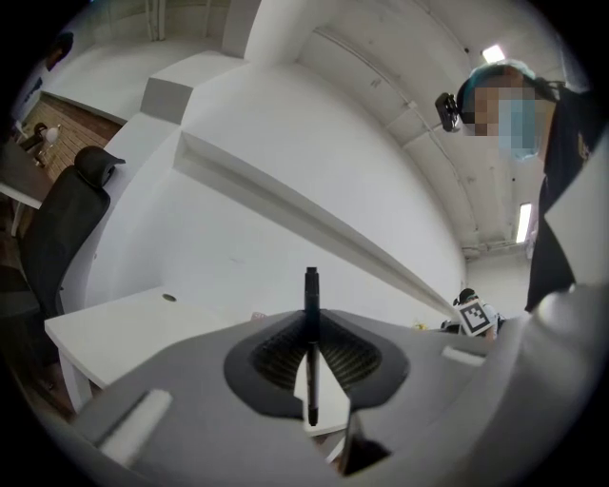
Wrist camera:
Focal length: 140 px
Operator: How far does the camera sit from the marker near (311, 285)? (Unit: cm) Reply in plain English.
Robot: The estimated depth of the marker near (311, 285) from the camera is 11.3 cm.
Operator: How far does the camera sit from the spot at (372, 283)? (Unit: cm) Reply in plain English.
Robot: The estimated depth of the spot at (372, 283) from the camera is 106.4 cm.
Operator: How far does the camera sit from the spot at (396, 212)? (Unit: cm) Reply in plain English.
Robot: The estimated depth of the spot at (396, 212) from the camera is 109.0 cm.
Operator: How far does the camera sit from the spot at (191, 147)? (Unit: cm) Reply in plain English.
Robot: The estimated depth of the spot at (191, 147) from the camera is 60.6 cm.
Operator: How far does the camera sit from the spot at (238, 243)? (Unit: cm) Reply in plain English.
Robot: The estimated depth of the spot at (238, 243) from the camera is 70.9 cm.
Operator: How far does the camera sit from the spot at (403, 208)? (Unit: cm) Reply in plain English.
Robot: The estimated depth of the spot at (403, 208) from the camera is 116.9 cm.
